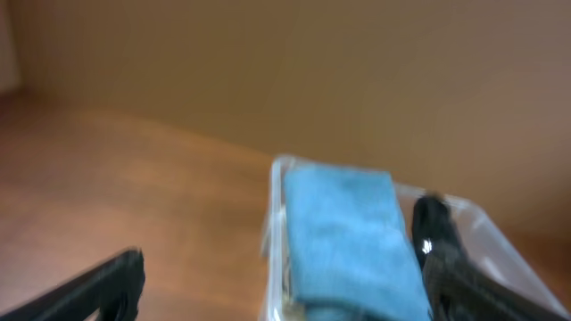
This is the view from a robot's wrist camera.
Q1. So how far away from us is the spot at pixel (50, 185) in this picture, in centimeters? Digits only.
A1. 43.8

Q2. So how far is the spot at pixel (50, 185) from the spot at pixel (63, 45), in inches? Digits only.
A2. 12.1

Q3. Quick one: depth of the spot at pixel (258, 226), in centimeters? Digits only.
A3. 50.2

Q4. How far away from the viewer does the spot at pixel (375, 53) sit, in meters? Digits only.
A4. 0.550

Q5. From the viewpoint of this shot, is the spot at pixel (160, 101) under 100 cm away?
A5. Yes

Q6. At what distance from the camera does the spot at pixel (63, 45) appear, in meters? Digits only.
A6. 0.569

